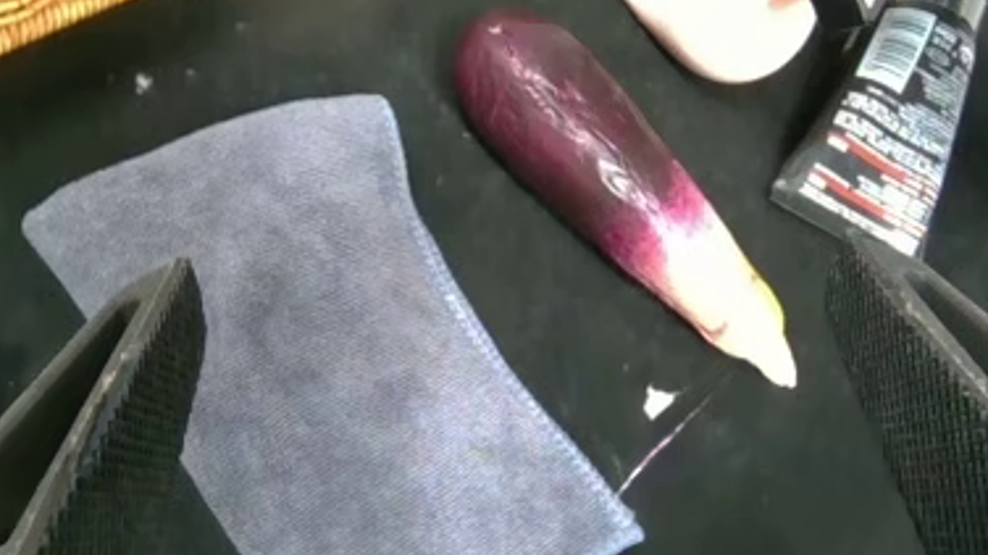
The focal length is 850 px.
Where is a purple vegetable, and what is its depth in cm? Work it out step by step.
Location: (553, 114)
Edge pixels: (474, 27), (792, 381)
Span in the image = √((792 − 474)² + (381 − 27)²) = 476 px
Physical span ≈ 17.2 cm
Distance = focal length × physical span ÷ span in the image = 850 × 17.2 ÷ 476 = 30.7 cm
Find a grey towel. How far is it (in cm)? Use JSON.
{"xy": [413, 503], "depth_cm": 23.4}
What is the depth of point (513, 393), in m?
0.271
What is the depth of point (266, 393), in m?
0.228
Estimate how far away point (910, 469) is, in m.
0.101
